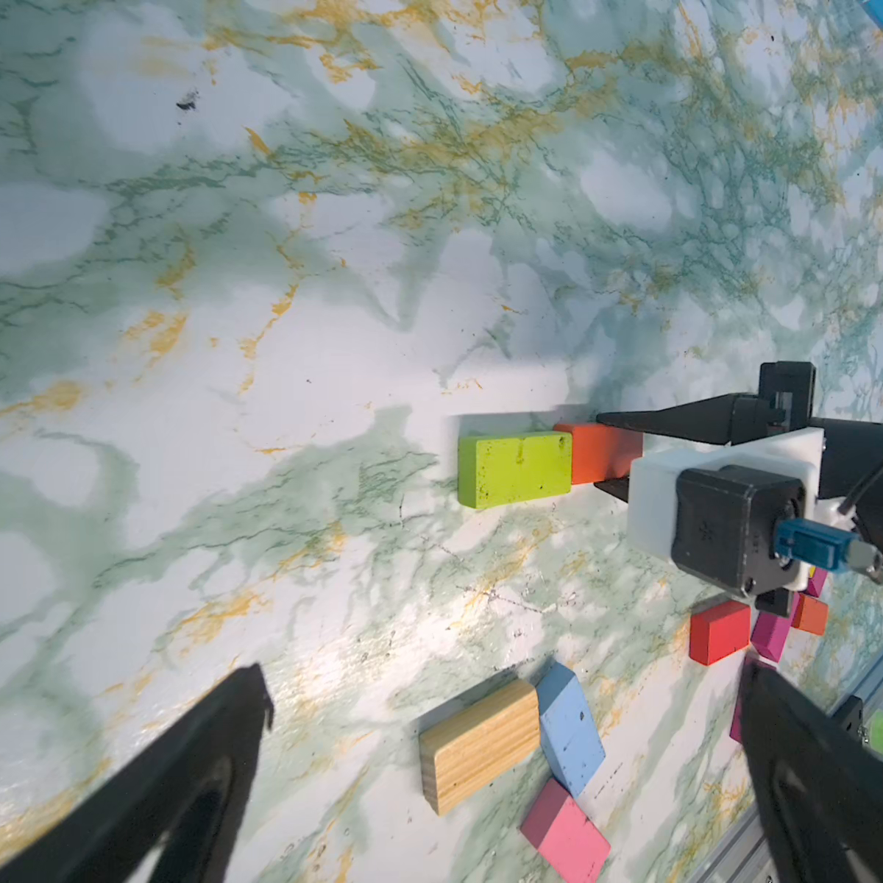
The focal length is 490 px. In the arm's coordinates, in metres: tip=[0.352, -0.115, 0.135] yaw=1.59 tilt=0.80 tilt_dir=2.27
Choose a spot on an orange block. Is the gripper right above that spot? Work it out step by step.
Orange block: at (605, 446)
Where the gripper would land: (297, 556)
Offset right in the picture ~ 0.159 m
Offset up in the picture ~ 0.034 m
Picture right, in the arm's axes = (cos(yaw), sin(yaw)) = (cos(1.59), sin(1.59)) = (-0.019, 1.000)
Picture up, in the arm's axes = (-sin(yaw), cos(yaw)) = (-1.000, -0.019)
Move = offset right * picture right + offset up * picture up = 0.159 * (-0.019, 1.000) + 0.034 * (-1.000, -0.019) = (-0.037, 0.158) m
Target = tip + move = (0.352, -0.115) + (-0.037, 0.158) = (0.315, 0.043) m
Distance to move = sqrt((-0.037)**2 + 0.158**2) = 0.162 m
Lined up (within 0.02 m)? 0.162 >= 0.02, so no
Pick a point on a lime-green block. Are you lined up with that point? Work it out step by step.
Lime-green block: at (511, 467)
Where the gripper would land: (297, 556)
Offset right in the picture ~ 0.093 m
Offset up in the picture ~ 0.027 m
Picture right, in the arm's axes = (cos(yaw), sin(yaw)) = (cos(1.59), sin(1.59)) = (-0.019, 1.000)
Picture up, in the arm's axes = (-sin(yaw), cos(yaw)) = (-1.000, -0.019)
Move = offset right * picture right + offset up * picture up = 0.093 * (-0.019, 1.000) + 0.027 * (-1.000, -0.019) = (-0.029, 0.092) m
Target = tip + move = (0.352, -0.115) + (-0.029, 0.092) = (0.323, -0.023) m
Distance to move = sqrt((-0.029)**2 + 0.092**2) = 0.096 m
Lined up (within 0.02 m)? 0.096 >= 0.02, so no
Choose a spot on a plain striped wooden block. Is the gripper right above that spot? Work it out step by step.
Plain striped wooden block: at (482, 740)
Where the gripper would land: (297, 556)
Offset right in the picture ~ 0.080 m
Offset up in the picture ~ -0.092 m
Picture right, in the arm's axes = (cos(yaw), sin(yaw)) = (cos(1.59), sin(1.59)) = (-0.019, 1.000)
Picture up, in the arm's axes = (-sin(yaw), cos(yaw)) = (-1.000, -0.019)
Move = offset right * picture right + offset up * picture up = 0.080 * (-0.019, 1.000) + (-0.092) * (-1.000, -0.019) = (0.090, 0.082) m
Target = tip + move = (0.352, -0.115) + (0.090, 0.082) = (0.442, -0.033) m
Distance to move = sqrt(0.090**2 + 0.082**2) = 0.122 m
Lined up (within 0.02 m)? 0.122 >= 0.02, so no
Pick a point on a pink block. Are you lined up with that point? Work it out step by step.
Pink block: at (561, 832)
Where the gripper would land: (297, 556)
Offset right in the picture ~ 0.134 m
Offset up in the picture ~ -0.159 m
Picture right, in the arm's axes = (cos(yaw), sin(yaw)) = (cos(1.59), sin(1.59)) = (-0.019, 1.000)
Picture up, in the arm's axes = (-sin(yaw), cos(yaw)) = (-1.000, -0.019)
Move = offset right * picture right + offset up * picture up = 0.134 * (-0.019, 1.000) + (-0.159) * (-1.000, -0.019) = (0.156, 0.137) m
Target = tip + move = (0.352, -0.115) + (0.156, 0.137) = (0.508, 0.022) m
Distance to move = sqrt(0.156**2 + 0.137**2) = 0.208 m
Lined up (within 0.02 m)? 0.208 >= 0.02, so no
